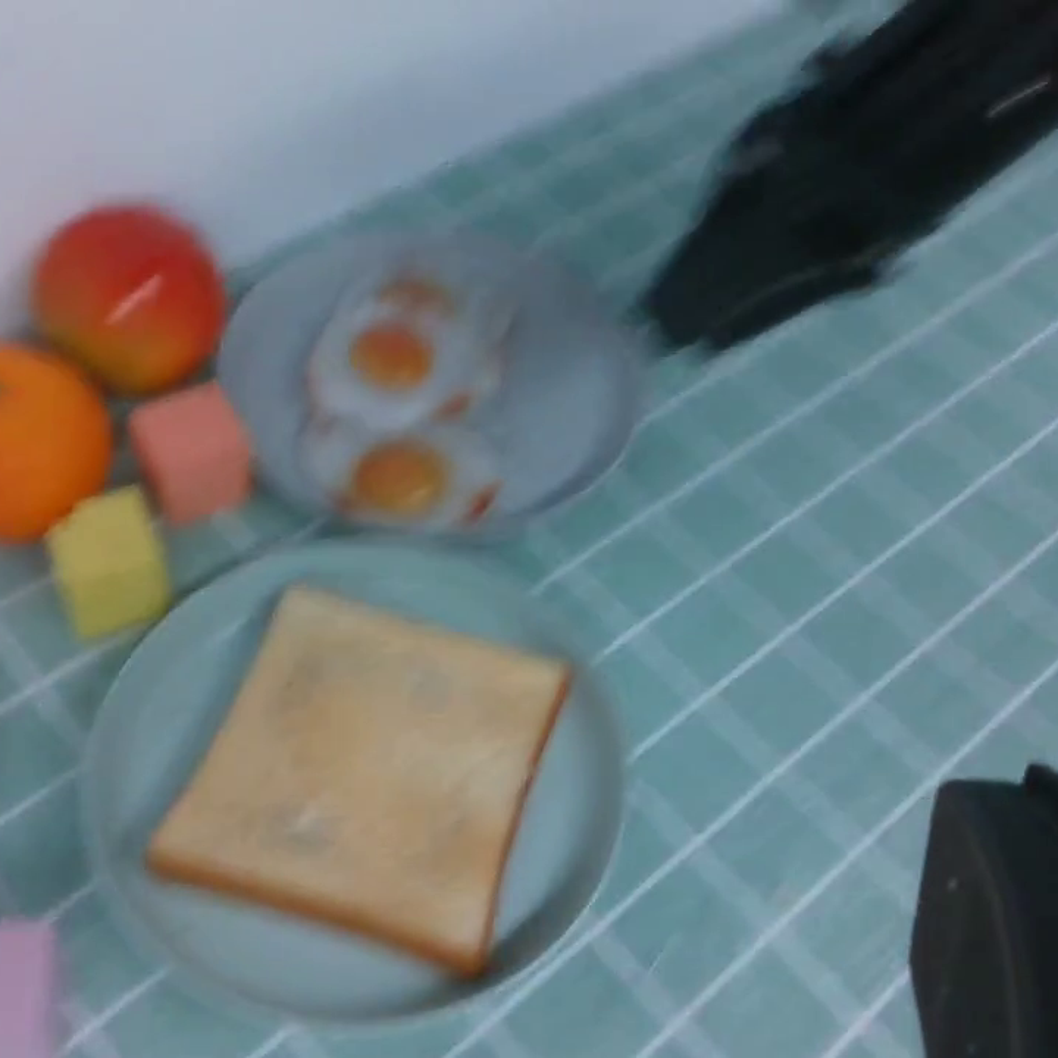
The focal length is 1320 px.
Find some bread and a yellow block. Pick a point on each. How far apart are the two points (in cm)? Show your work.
Bread: at (341, 820), depth ≈ 44.7 cm
Yellow block: at (106, 545), depth ≈ 49.1 cm
Difference in the image plane ≈ 13.1 cm
Depth difference = 49.1 − 44.7 = 4.4 cm
Distance = √(difference in the image plane² + depth difference²) = √(13.1² + 4.4²) = 13.8 cm
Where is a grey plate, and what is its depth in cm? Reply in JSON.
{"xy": [276, 964], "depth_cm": 43.0}
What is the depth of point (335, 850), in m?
0.44
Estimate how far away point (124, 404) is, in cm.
56.5
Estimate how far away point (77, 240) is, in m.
0.54
